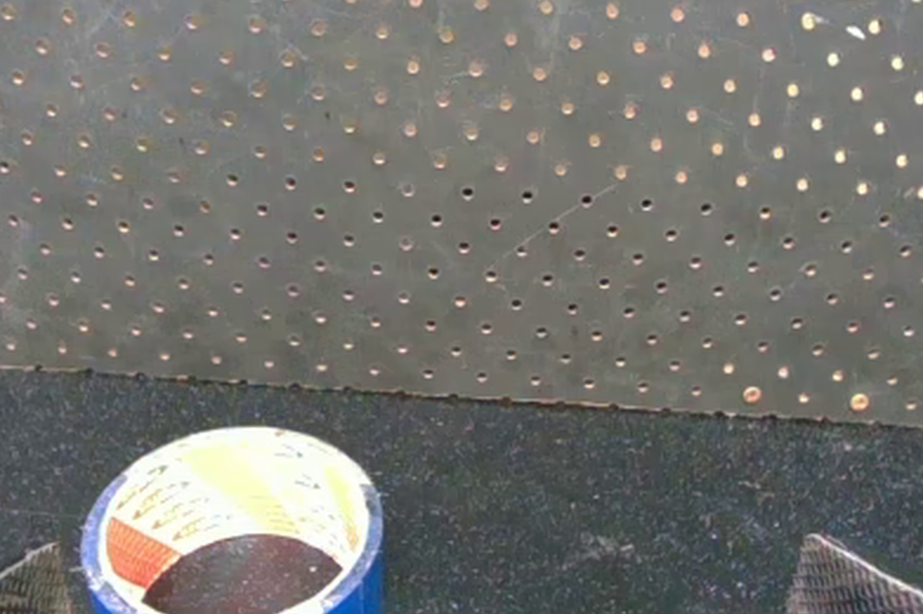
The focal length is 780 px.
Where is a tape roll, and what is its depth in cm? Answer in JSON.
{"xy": [239, 515], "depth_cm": 29.4}
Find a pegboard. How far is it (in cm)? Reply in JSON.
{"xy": [716, 145], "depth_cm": 32.2}
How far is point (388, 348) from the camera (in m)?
0.37
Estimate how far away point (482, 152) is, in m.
0.33
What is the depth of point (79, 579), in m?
0.28
